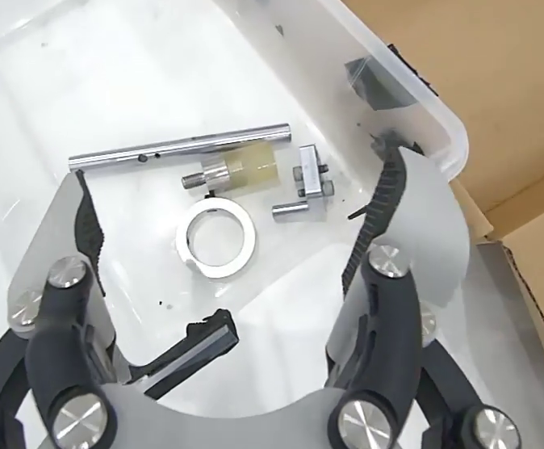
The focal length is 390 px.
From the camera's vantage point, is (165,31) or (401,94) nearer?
(401,94)

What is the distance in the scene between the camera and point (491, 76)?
0.29m

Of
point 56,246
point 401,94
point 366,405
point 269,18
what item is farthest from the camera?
point 269,18

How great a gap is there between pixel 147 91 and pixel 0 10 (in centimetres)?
14.6

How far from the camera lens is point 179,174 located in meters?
0.27

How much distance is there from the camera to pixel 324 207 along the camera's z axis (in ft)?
0.89

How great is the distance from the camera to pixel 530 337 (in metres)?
0.26

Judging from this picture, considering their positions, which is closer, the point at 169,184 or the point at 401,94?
the point at 401,94

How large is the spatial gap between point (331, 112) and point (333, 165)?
3.8 centimetres

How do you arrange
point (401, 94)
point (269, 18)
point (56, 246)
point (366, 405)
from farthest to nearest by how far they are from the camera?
point (269, 18) > point (401, 94) > point (56, 246) > point (366, 405)

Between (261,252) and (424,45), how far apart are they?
0.20 m

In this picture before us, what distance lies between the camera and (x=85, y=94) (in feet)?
0.91

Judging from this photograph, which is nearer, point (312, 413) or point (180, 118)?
point (312, 413)

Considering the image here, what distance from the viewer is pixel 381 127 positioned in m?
0.23

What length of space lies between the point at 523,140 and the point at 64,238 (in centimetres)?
30.7

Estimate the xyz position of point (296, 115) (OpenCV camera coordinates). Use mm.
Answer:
(16, -79, 279)

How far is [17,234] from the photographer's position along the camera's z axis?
0.854 ft

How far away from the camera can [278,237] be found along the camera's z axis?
267 mm

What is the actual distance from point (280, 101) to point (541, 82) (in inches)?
7.99

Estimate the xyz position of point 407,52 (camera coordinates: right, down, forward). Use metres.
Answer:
(0.104, -0.133, 0.290)

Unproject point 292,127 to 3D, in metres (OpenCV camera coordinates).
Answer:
(0.013, -0.070, 0.278)

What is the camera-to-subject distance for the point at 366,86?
0.685 ft
